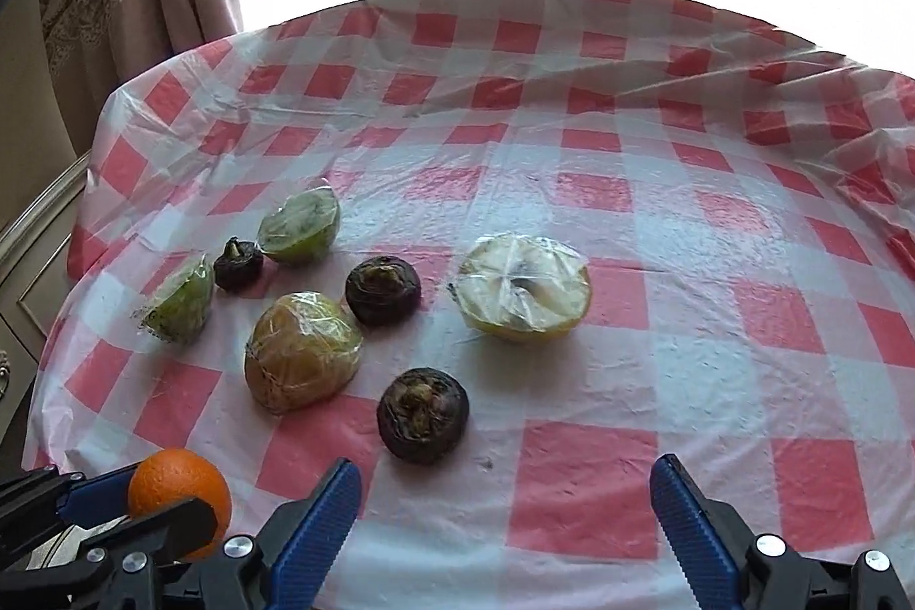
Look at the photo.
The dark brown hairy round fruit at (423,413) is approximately 3.5 centimeters in width.
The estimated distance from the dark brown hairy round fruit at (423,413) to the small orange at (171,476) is 10.0 centimeters.
